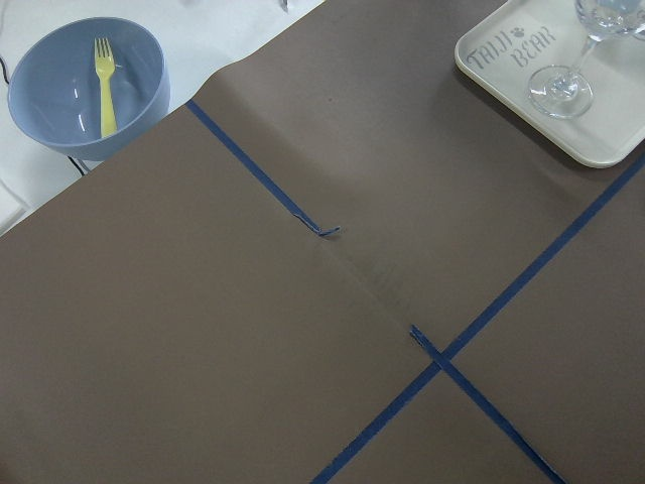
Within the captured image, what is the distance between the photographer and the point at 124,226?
0.49 m

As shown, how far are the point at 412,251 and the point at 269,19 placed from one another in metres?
0.45

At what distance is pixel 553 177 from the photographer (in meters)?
0.48

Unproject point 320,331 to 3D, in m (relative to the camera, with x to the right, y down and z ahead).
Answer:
(-0.002, 0.081, 0.442)

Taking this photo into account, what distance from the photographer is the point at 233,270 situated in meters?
0.47

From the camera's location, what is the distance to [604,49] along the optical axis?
1.766ft

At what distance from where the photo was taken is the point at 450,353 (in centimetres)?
42.9

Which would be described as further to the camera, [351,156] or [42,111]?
[42,111]

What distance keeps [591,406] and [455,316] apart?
0.14 meters

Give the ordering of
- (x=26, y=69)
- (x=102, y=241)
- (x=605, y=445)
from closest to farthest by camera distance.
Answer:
(x=605, y=445)
(x=102, y=241)
(x=26, y=69)

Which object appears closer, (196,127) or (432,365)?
(432,365)

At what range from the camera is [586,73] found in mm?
528

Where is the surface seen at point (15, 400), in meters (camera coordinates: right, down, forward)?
(-0.286, 0.145, 0.434)

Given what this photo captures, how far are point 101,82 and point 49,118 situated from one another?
8.1 centimetres

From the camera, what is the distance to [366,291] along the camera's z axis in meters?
0.45

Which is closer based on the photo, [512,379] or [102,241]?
[512,379]

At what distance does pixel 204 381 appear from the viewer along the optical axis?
431 millimetres

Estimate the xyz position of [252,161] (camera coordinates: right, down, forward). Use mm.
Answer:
(-77, -90, 511)

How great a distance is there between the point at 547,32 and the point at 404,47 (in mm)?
169

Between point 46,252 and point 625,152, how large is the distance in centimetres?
60.3

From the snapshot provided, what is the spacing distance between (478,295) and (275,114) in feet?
0.96

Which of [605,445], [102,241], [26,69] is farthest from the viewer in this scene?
[26,69]

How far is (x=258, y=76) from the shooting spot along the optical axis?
552 mm
